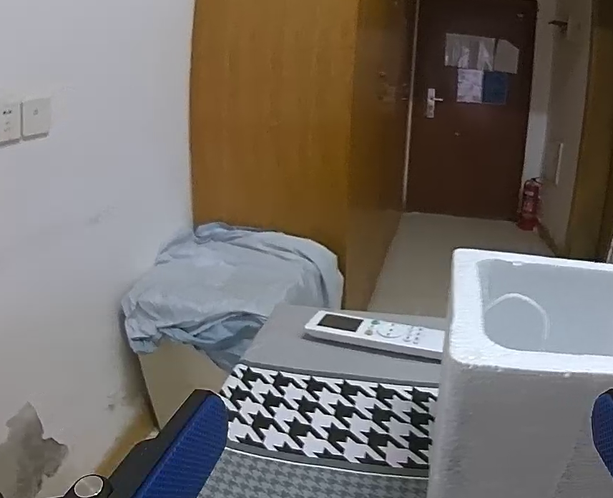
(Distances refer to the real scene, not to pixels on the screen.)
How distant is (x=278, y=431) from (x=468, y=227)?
337.7cm

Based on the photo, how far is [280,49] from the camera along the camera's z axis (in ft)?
4.401

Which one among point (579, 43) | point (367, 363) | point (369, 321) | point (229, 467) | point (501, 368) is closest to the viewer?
point (501, 368)

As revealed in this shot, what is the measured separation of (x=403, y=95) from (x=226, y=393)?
3035 millimetres

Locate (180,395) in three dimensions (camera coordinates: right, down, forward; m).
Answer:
(-0.393, 0.425, 1.238)

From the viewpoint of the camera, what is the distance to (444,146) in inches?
144.22

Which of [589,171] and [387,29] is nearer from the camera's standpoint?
[387,29]

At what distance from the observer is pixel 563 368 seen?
0.583 ft

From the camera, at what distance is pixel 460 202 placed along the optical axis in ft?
12.367

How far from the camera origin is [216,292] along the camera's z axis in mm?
1211

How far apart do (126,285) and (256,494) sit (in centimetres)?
108.4

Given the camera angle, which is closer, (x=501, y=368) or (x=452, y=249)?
(x=501, y=368)

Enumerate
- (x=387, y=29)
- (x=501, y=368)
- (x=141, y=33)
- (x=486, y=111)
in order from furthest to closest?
(x=486, y=111)
(x=387, y=29)
(x=141, y=33)
(x=501, y=368)

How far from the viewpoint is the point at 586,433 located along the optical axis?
7.13 inches

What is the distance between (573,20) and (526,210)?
168.3 centimetres

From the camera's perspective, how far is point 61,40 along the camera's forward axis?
0.861 m

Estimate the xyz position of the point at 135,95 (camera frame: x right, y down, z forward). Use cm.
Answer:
(-52.8, -44.6, 119.1)

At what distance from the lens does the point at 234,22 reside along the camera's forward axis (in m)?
1.352

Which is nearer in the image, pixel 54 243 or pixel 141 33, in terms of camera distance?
pixel 54 243

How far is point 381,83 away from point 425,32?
1980mm

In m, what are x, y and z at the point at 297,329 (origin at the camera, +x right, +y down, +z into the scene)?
(-0.013, 0.100, 0.547)

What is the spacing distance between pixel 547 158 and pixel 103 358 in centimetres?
347.9

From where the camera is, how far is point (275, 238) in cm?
148.9
